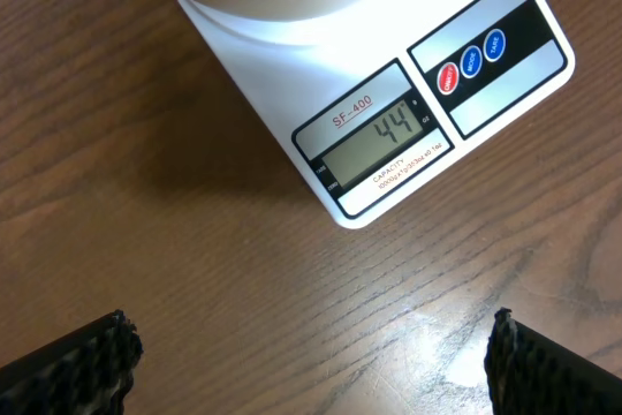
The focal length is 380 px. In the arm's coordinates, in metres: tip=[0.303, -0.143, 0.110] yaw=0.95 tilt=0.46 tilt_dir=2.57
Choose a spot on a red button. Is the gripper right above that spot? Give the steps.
Red button: at (448, 75)
Going straight down, the gripper lands at: (317, 266)
Error right in the image ≈ 0.067 m
Error up in the image ≈ 0.103 m
Image right, in the arm's axes = (cos(yaw), sin(yaw)) = (cos(0.95), sin(0.95)) = (0.582, 0.813)
Image up, in the arm's axes = (-sin(yaw), cos(yaw)) = (-0.813, 0.582)
Move = error right × image right + error up × image up = 0.067 × (0.582, 0.813) + 0.103 × (-0.813, 0.582) = (-0.045, 0.114) m
Goal = tip + move = (0.303, -0.143) + (-0.045, 0.114) = (0.258, -0.029) m
Length of the move = √((-0.045)² + 0.114²) = 0.123 m
Lined up (within 0.02 m)? 0.123 ≥ 0.02, so no
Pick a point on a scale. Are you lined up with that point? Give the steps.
Scale: at (385, 82)
Going straight down, the gripper lands at: (317, 266)
Error right in the image ≈ 0.033 m
Error up in the image ≈ 0.098 m
Image right, in the arm's axes = (cos(yaw), sin(yaw)) = (cos(0.95), sin(0.95)) = (0.582, 0.813)
Image up, in the arm's axes = (-sin(yaw), cos(yaw)) = (-0.813, 0.582)
Move = error right × image right + error up × image up = 0.033 × (0.582, 0.813) + 0.098 × (-0.813, 0.582) = (-0.060, 0.084) m
Goal = tip + move = (0.303, -0.143) + (-0.060, 0.084) = (0.243, -0.059) m
Length of the move = √((-0.060)² + 0.084²) = 0.103 m
Lined up (within 0.02 m)? 0.103 ≥ 0.02, so no
